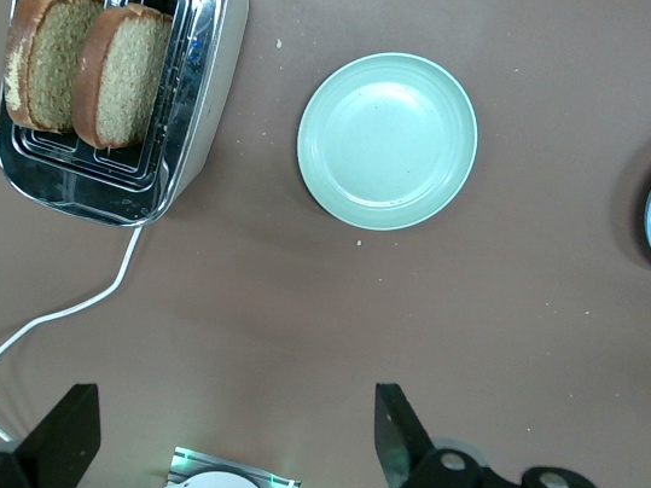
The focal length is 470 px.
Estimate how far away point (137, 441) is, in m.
0.694
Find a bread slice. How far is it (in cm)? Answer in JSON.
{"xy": [53, 18], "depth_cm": 31.7}
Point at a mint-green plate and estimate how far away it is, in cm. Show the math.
Location: (387, 141)
Opposite edges: (297, 141), (476, 141)
Span in the image = 476 - 297 = 179 px
True span ≈ 19.8 cm
Depth = focal length × true span / span in the image = 470 × 19.8 / 179 = 52.0 cm
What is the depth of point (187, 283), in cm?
60.9
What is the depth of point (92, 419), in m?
0.146
